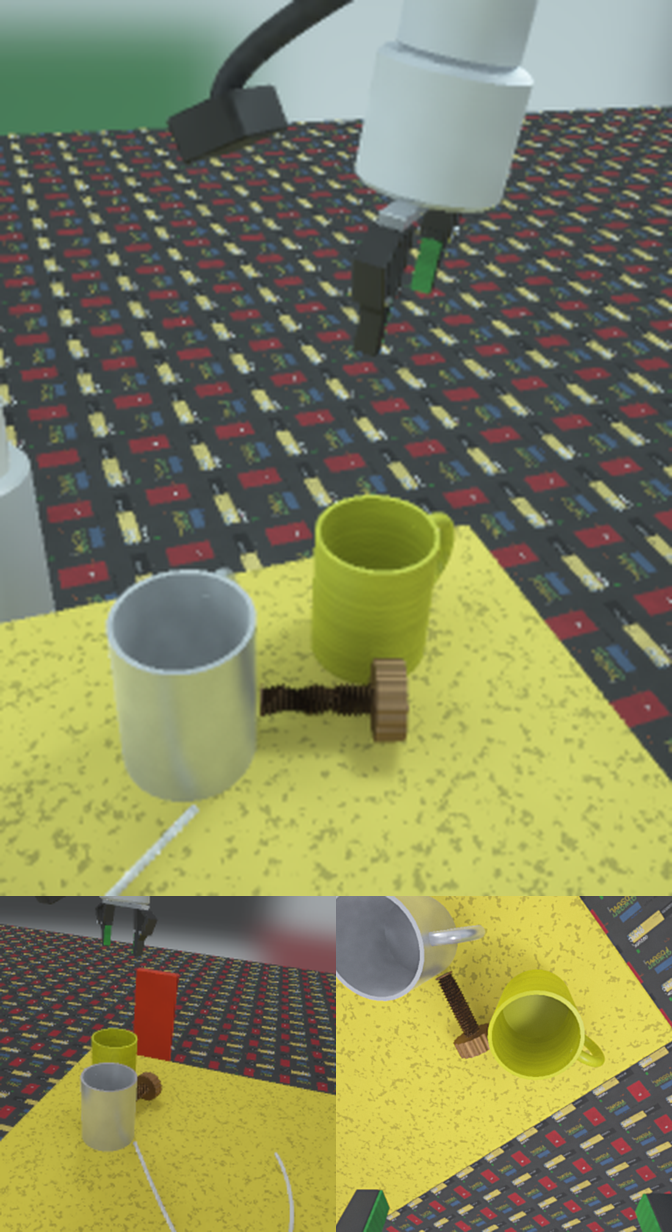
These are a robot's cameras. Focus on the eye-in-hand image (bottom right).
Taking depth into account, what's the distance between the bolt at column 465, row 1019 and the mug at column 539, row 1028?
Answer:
8.4 cm
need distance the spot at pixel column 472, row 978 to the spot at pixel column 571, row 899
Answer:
12.1 cm
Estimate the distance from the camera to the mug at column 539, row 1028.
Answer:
32.7 cm
